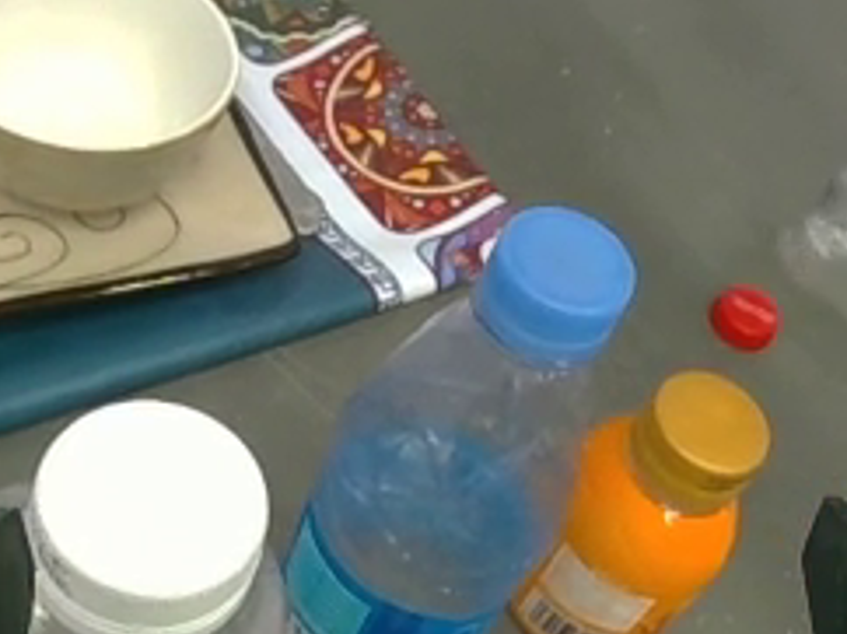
<question>In the picture, is moving to the blue cap located at (551, 299) from the centre a move away from or towards the left edge?
A: away from
B: towards</question>
<answer>A</answer>
<question>If you crop this photo from the top edge downward, is the red cap located at (747, 317) the last of the two to be cut away, compared with the white cap located at (148, 520)?
A: no
B: yes</question>
<answer>A</answer>
<question>Suppose I flip the picture like a mirror. Where does the white cap located at (148, 520) land relative to the red cap located at (747, 317): right or left?
A: left
B: right</question>
<answer>B</answer>
<question>If the red cap located at (747, 317) were moved to the other side of the blue cap located at (551, 299), which way would it travel in the picture, left or right?
A: left
B: right</question>
<answer>A</answer>
<question>In a nearest-first ordering of the red cap located at (747, 317) and the blue cap located at (551, 299) by distance from the camera, would placing the blue cap located at (551, 299) first be wrong or correct?
A: wrong
B: correct</question>
<answer>B</answer>
<question>With depth measured from the camera, does `depth(the blue cap located at (551, 299)) > depth(the red cap located at (747, 317))` hold?
A: yes
B: no</question>
<answer>B</answer>
